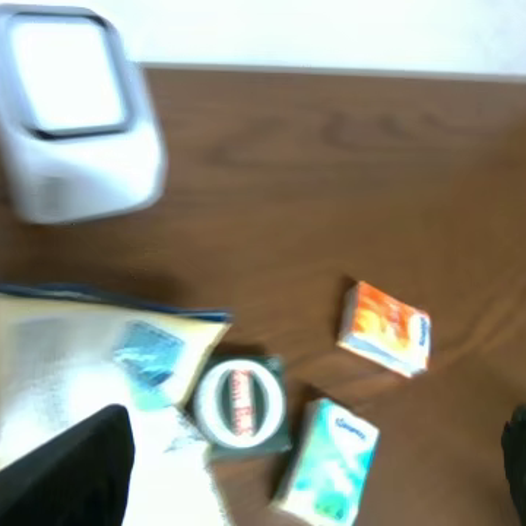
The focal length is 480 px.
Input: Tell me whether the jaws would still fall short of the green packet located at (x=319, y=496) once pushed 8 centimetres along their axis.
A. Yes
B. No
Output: A
